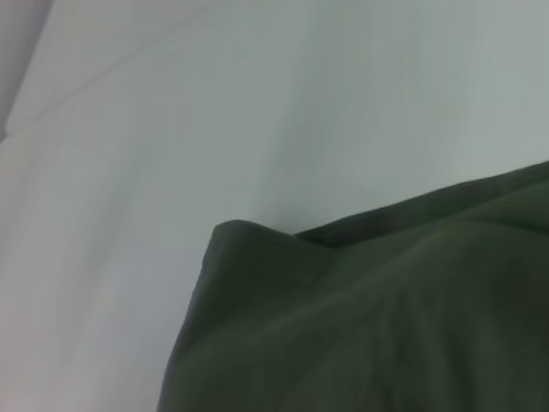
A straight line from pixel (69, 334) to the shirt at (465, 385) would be 0.402 m long.
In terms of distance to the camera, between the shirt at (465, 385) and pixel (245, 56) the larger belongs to pixel (245, 56).
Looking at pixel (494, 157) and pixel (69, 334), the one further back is pixel (69, 334).
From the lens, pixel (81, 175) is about 0.726 m away.
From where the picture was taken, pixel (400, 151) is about 0.395 m away.
